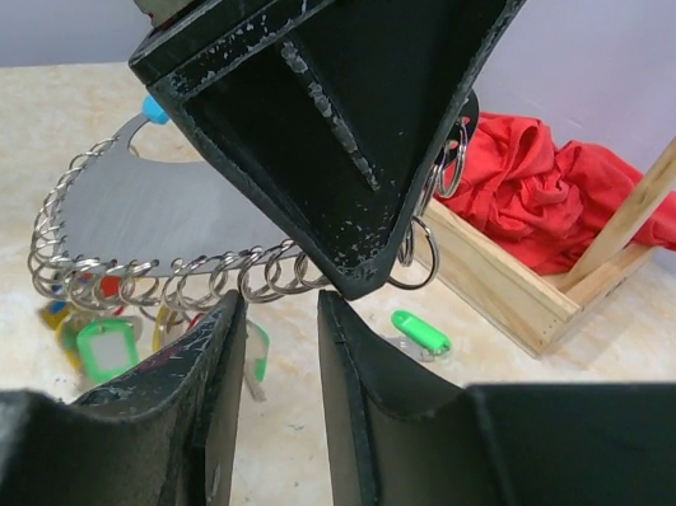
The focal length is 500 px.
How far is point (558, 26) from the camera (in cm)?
54.4
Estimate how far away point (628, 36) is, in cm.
49.6
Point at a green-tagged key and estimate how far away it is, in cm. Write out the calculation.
Position in the image: (406, 323)
Edges: (393, 313), (448, 350)
Span in pixels = sqrt((448 - 393)**2 + (350 - 313)**2) = 66 px
Actual span ~ 4.8 cm
Depth = focal length * actual span / span in pixels = 500 * 4.8 / 66 = 36.4 cm
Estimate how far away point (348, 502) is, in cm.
8.3
